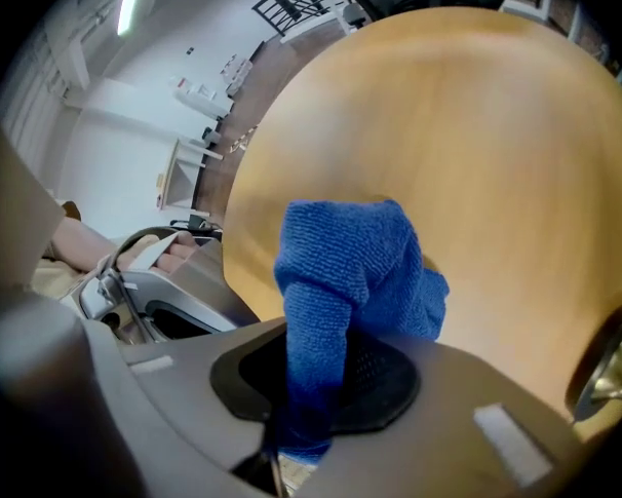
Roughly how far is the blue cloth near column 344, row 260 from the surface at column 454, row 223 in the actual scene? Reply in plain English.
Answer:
Best guess: 10.6 centimeters.
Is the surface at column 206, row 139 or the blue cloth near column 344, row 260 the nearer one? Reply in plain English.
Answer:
The blue cloth near column 344, row 260, it seems.
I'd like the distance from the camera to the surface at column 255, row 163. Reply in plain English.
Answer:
Depth: 23.3 centimeters.
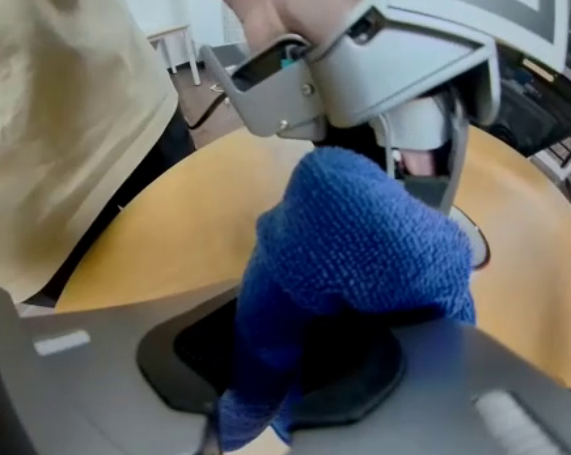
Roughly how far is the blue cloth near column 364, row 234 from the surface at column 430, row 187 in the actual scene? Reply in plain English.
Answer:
Best guess: 5.3 centimeters.
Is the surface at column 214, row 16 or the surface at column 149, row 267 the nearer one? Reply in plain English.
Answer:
The surface at column 149, row 267, it seems.
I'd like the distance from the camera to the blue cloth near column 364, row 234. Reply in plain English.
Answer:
Depth: 5.9 centimeters.
